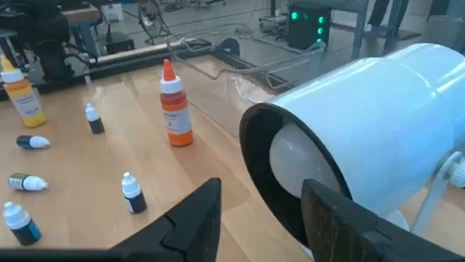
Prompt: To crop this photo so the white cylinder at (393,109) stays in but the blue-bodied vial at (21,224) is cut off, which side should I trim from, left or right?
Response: left

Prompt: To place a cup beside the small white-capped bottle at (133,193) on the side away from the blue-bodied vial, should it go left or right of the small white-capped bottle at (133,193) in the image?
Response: right

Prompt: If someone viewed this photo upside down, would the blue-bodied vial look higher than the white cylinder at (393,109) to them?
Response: yes

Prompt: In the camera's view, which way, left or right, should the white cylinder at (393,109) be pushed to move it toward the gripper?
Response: left

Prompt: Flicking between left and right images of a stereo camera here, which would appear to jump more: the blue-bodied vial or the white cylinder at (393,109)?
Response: the white cylinder

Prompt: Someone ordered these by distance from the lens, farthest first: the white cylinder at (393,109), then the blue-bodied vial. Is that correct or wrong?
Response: wrong

